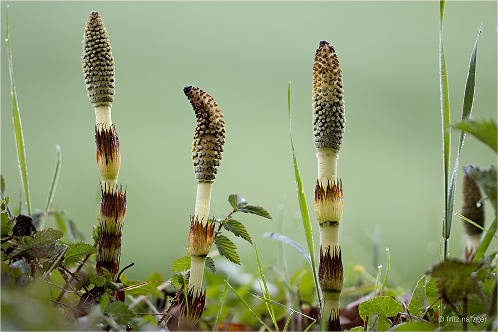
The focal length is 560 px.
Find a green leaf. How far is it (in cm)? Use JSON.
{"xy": [304, 205], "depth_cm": 34.8}
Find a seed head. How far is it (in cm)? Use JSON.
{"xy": [328, 99], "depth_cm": 33.0}
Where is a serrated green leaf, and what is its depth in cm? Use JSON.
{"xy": [418, 298], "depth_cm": 34.8}
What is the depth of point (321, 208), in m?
0.336
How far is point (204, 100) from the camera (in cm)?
33.0
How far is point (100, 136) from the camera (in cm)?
35.0
